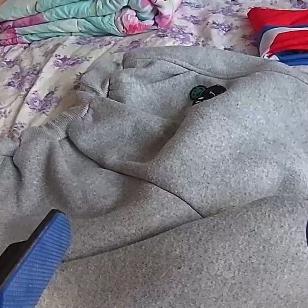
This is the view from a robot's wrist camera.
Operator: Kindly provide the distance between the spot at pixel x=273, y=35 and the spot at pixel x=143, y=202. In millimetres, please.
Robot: roughly 324 mm
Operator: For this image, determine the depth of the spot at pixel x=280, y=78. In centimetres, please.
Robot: Around 26.7 cm.
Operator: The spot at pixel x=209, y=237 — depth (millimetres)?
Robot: 155 mm, roughly.
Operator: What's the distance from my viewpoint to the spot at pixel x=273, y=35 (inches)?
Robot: The spot at pixel x=273, y=35 sits about 14.5 in away.
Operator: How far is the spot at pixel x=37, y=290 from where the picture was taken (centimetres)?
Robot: About 8.5 cm.
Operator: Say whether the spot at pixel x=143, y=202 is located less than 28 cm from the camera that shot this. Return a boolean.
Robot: true
